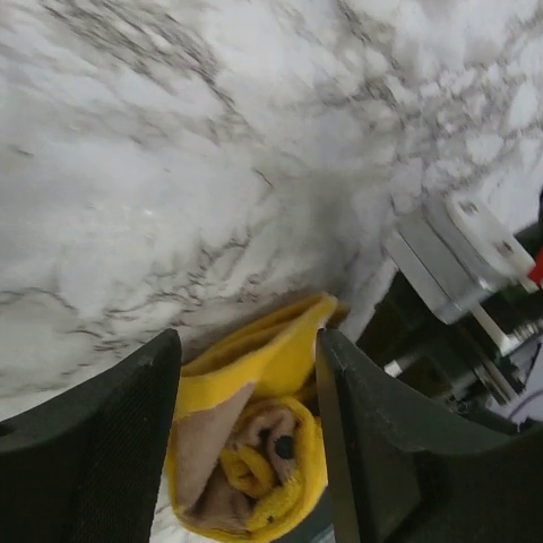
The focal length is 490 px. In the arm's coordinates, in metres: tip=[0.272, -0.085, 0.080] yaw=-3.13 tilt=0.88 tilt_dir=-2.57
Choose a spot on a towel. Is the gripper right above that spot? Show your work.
Towel: pixel (244, 466)
Going straight down, the gripper lands at: (124, 269)
Gap right in the picture ≈ 0.025 m
Gap up in the picture ≈ -0.095 m
Picture right, in the arm's axes = (cos(yaw), sin(yaw)) = (cos(-3.13), sin(-3.13)) = (-1.000, -0.012)
Picture up, in the arm's axes = (-sin(yaw), cos(yaw)) = (0.012, -1.000)
Move = gap right × picture right + gap up × picture up = 0.025 × (-1.000, -0.012) + (-0.095) × (0.012, -1.000) = (-0.026, 0.095) m
New position = tip + move = (0.272, -0.085) + (-0.026, 0.095) = (0.246, 0.010) m
Length of the move = √((-0.026)² + 0.095²) = 0.098 m
Lined up (within 0.02 m)? 0.098 ≥ 0.02, so no
